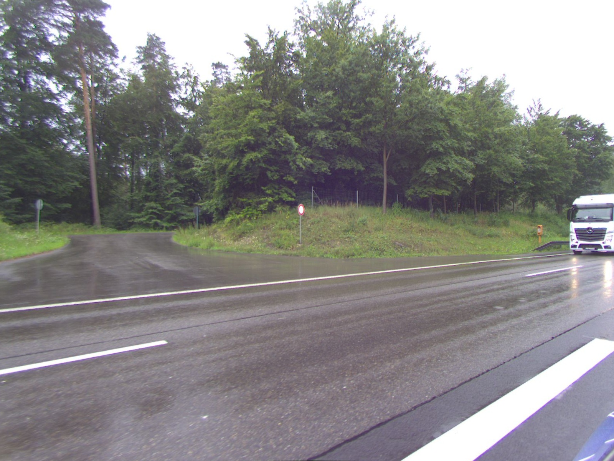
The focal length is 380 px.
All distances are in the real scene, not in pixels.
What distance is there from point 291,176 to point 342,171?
5955 millimetres

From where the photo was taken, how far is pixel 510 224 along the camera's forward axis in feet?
119

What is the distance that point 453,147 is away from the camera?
28530mm

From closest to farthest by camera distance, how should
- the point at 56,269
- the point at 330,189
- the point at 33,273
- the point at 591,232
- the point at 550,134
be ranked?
the point at 33,273, the point at 56,269, the point at 591,232, the point at 330,189, the point at 550,134

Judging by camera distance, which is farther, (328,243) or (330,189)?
(330,189)

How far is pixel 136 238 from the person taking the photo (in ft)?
92.6

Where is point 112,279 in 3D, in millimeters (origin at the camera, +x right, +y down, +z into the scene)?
(-5464, 1304, 10834)

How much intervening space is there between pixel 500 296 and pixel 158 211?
4558 cm

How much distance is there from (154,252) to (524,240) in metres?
28.7

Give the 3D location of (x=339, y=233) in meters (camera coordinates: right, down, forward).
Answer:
(1.85, 0.15, 22.00)

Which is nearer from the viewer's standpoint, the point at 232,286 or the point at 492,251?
the point at 232,286

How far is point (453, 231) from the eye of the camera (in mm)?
27020

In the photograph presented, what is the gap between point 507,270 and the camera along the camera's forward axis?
13.6 metres

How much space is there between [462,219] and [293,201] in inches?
589

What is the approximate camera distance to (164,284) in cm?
1011

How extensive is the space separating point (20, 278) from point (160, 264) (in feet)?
14.5

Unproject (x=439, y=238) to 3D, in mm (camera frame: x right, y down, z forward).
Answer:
(8521, 475, 24365)

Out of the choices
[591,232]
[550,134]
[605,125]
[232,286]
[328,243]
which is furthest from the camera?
[605,125]

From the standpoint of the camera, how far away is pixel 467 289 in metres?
9.43

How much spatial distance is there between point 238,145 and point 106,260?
12112 millimetres

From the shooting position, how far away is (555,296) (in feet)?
27.8

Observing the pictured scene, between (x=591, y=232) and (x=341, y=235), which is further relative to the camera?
(x=591, y=232)

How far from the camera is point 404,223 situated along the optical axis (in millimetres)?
25346
